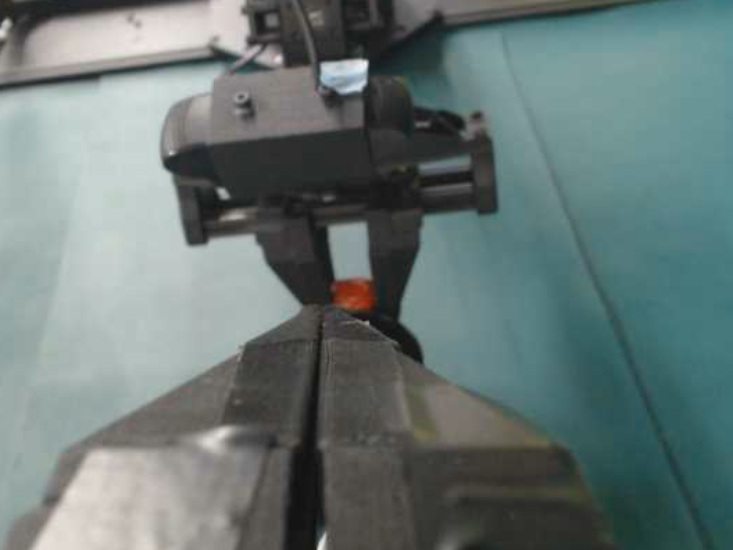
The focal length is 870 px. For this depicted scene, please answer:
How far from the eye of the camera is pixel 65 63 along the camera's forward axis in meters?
0.84

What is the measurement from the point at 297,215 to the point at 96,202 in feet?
1.04

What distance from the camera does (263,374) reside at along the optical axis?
3.55 inches

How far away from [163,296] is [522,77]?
35.8 cm

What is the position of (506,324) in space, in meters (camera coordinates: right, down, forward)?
(0.081, 0.029, 0.504)

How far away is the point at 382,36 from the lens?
0.78 metres

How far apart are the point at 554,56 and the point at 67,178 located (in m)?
0.41

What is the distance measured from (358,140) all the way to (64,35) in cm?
67.6

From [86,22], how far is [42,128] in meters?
0.22

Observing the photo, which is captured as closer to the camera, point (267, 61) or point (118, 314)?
point (118, 314)

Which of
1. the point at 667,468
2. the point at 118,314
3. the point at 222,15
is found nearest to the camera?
the point at 667,468

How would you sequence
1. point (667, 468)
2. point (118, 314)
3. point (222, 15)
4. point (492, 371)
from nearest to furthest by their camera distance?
point (667, 468)
point (492, 371)
point (118, 314)
point (222, 15)

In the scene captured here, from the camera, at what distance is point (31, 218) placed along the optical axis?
644 mm

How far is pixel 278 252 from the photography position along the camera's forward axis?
0.40m

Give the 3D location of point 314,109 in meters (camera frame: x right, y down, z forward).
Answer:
(-0.019, -0.062, 0.330)

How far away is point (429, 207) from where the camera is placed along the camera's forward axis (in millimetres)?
390

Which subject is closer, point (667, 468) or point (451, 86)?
point (667, 468)

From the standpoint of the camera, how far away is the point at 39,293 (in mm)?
572

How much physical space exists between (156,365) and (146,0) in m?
0.57

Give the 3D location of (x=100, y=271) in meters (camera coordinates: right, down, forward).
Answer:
(-0.178, -0.002, 0.583)

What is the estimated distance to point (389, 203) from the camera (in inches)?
14.99

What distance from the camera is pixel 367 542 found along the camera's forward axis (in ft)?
0.19

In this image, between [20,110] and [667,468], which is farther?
[20,110]
